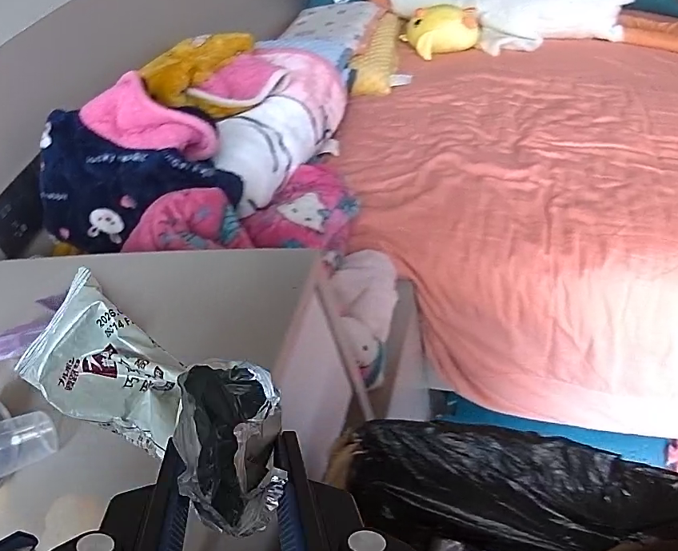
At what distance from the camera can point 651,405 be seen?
0.756m

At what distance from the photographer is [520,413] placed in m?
0.887

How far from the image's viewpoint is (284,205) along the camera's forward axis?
0.709 m

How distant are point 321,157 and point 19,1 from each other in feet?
2.026

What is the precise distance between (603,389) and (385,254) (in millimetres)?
462

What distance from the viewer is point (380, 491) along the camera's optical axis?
397 mm

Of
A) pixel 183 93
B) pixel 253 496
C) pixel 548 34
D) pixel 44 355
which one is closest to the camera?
pixel 253 496

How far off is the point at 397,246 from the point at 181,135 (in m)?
0.367

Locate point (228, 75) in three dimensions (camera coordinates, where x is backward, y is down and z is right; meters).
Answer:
(-0.766, -0.341, -0.171)

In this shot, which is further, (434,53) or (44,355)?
(434,53)

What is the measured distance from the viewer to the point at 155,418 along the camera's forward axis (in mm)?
142

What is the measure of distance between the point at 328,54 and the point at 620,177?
0.713 metres

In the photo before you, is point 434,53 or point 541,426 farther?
point 434,53

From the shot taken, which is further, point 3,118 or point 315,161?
point 315,161

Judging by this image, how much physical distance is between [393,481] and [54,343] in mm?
309

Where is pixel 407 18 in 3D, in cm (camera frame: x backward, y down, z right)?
(-138.0, -79.7, 24.8)

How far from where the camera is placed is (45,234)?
2.090 feet

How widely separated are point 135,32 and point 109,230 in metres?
0.514

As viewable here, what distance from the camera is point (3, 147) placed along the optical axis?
1.857ft

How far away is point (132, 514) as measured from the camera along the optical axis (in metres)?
0.079

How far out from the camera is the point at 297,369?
0.336m

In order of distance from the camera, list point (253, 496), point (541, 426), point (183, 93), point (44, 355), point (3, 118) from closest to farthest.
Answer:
point (253, 496) < point (44, 355) < point (3, 118) < point (183, 93) < point (541, 426)

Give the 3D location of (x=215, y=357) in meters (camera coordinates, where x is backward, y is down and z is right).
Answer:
(-0.315, 0.055, -0.082)
